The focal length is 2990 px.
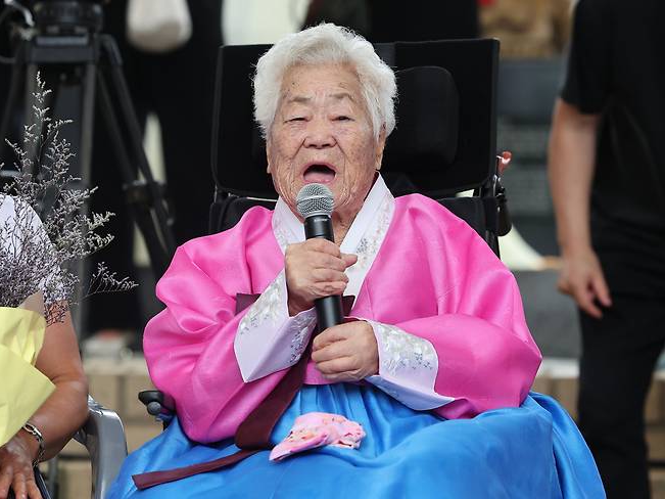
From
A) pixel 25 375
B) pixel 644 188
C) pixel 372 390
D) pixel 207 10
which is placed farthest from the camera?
pixel 207 10

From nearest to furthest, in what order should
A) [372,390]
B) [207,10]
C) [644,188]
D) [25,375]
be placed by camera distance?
1. [25,375]
2. [372,390]
3. [644,188]
4. [207,10]

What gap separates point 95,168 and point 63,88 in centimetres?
225

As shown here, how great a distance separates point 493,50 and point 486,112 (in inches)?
4.7

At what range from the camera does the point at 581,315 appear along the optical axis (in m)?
6.91

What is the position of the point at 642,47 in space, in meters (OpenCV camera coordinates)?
(0.69, -0.45, 6.70)

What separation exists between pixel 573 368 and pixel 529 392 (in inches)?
130

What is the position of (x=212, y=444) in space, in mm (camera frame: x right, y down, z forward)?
(-194, 315, 4852)

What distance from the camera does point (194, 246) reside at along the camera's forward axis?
5.17 meters

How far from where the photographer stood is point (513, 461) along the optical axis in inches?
177

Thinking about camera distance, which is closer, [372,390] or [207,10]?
[372,390]

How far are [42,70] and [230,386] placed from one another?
182cm

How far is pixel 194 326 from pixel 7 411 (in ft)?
3.39

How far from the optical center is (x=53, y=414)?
4.64m

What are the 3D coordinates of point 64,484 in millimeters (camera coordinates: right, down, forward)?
(-684, 600, 7656)

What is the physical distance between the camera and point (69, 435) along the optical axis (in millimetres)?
4699

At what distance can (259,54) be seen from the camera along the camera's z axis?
579 centimetres

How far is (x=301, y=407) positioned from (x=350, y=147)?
47 centimetres

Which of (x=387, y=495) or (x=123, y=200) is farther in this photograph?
(x=123, y=200)

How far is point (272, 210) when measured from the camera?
5598 millimetres

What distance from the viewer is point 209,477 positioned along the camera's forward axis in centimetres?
451

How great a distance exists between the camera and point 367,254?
505cm

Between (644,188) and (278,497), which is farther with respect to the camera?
(644,188)
